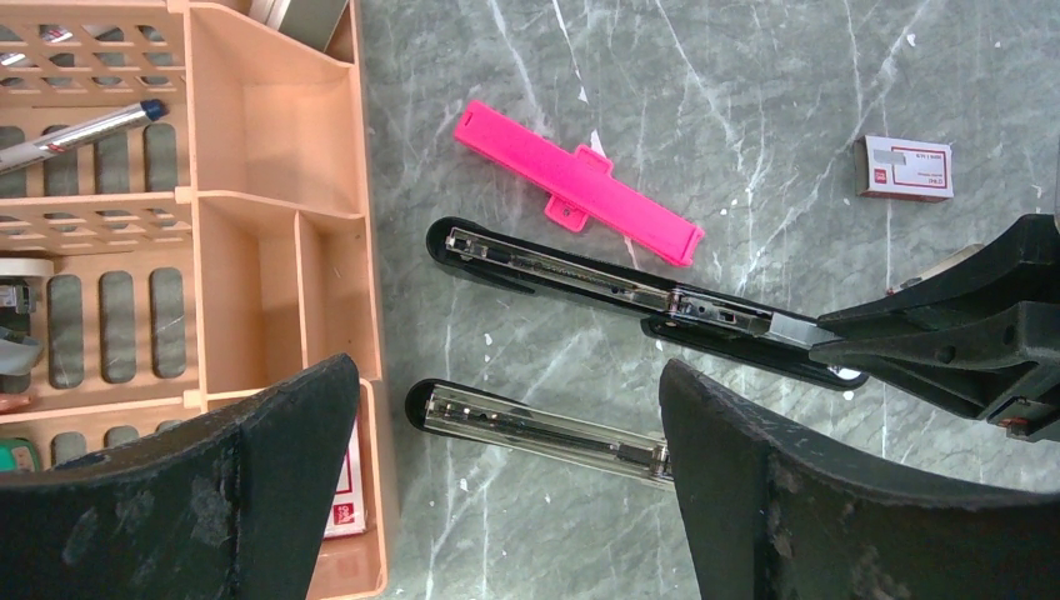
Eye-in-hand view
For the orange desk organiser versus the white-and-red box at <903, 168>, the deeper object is the white-and-red box.
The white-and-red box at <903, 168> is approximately 4 centimeters in width.
